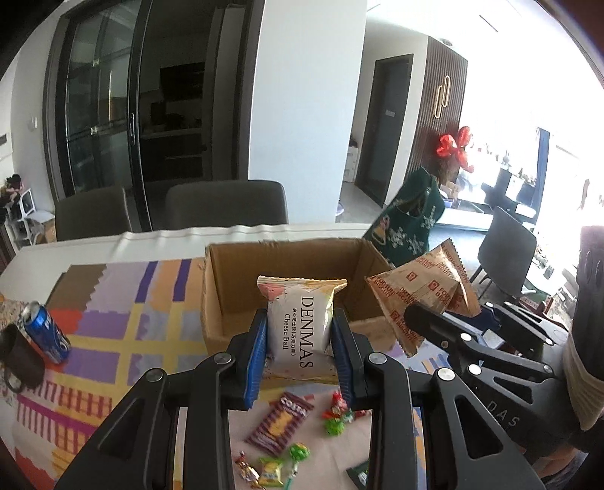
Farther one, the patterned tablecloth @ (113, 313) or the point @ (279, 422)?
The patterned tablecloth.
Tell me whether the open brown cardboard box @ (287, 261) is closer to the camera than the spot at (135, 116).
Yes.
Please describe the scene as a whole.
The scene is an indoor room with a table covered by a colourful patterned cloth, on which an open cardboard box, a can and several small wrapped items are placed. Two black grippers extend over the table, each with a packaged item at its fingers. Dark chairs, a glass-panelled door and a bright area with a red bow are visible in the background.
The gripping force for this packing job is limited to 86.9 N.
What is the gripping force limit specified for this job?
The gripping force limit is 86.9 N.
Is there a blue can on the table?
Yes, there is.
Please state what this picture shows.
Black robotic grippers are positioned over a table, with a packaged item between the nearer gripper's fingers and an open cardboard box behind it.
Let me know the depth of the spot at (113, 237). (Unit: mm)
About 529 mm.
